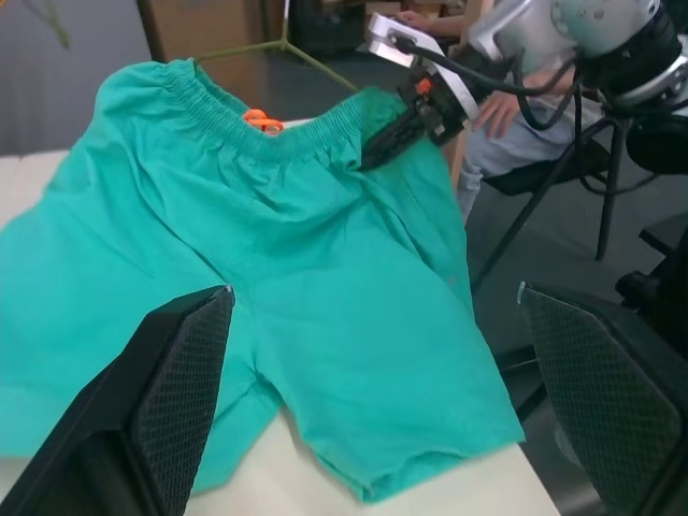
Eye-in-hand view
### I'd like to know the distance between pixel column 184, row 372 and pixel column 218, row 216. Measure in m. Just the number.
0.278

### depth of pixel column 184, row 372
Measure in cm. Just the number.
7.3

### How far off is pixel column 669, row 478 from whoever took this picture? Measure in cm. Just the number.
6.3

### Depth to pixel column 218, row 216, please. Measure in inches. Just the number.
13.3

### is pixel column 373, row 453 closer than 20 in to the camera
yes

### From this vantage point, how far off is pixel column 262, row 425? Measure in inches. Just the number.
9.9

